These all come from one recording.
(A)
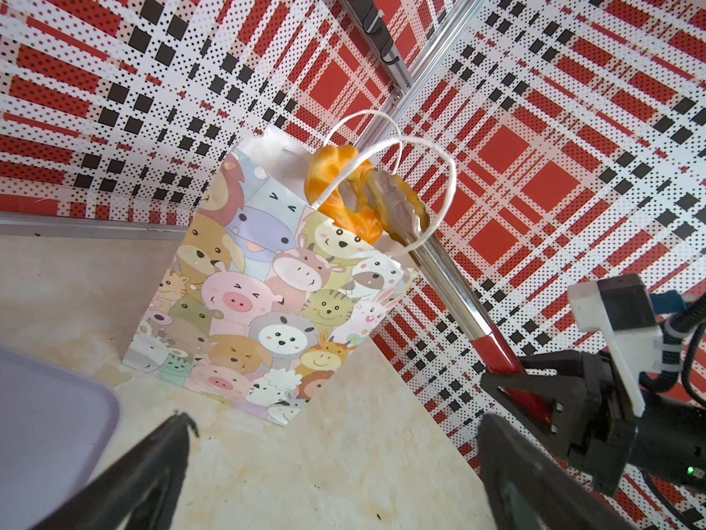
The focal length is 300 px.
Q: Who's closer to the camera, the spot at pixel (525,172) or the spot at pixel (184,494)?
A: spot at pixel (184,494)
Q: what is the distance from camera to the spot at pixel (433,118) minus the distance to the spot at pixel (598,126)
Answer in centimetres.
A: 11.9
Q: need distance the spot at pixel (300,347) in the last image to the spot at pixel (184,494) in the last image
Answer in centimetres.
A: 16.3
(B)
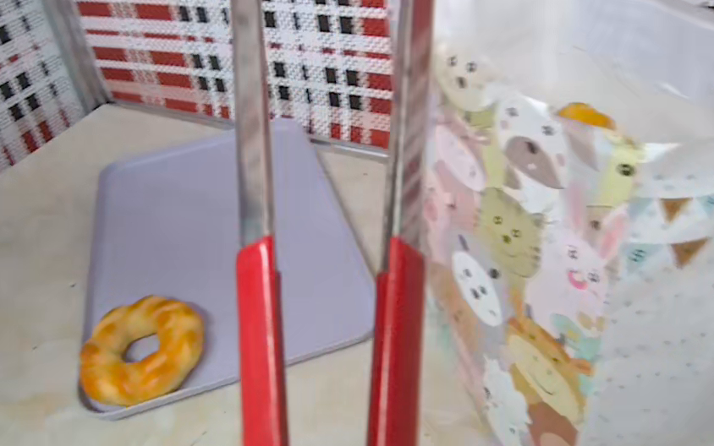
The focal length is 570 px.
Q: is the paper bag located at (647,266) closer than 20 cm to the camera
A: nope
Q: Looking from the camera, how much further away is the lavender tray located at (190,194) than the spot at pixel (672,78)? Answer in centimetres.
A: 35.8
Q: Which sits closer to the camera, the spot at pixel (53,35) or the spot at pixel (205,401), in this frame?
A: spot at pixel (205,401)
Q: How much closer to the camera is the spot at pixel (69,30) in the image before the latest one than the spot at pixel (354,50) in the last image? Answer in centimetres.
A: 41.7
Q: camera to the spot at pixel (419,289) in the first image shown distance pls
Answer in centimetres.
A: 73.0
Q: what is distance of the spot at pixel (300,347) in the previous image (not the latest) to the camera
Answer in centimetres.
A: 31.7
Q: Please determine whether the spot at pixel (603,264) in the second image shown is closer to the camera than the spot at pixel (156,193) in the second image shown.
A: yep
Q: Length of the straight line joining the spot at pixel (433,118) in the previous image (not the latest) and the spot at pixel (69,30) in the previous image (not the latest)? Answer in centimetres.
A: 64.1
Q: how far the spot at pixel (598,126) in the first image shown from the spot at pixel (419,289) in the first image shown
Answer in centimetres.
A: 44.6
